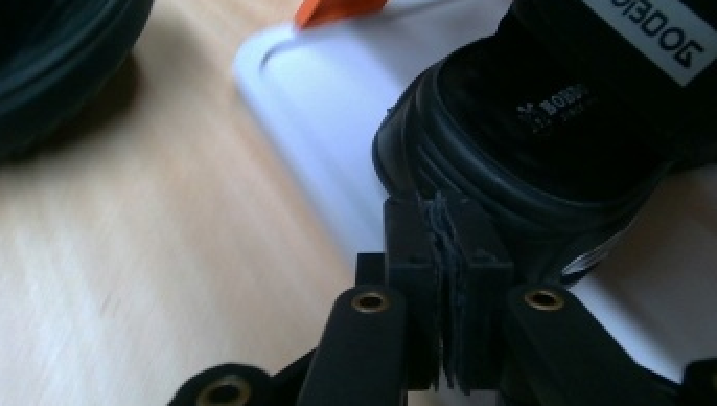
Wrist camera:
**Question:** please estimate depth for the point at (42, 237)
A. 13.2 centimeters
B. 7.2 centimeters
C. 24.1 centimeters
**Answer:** A

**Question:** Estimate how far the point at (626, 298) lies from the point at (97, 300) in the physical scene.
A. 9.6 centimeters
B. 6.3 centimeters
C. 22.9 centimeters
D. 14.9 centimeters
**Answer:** D

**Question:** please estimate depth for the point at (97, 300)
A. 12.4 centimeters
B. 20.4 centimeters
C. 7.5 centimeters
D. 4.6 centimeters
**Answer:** A

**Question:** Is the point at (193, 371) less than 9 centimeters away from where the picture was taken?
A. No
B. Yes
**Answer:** A

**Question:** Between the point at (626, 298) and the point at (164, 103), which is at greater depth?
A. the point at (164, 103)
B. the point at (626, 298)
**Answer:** A

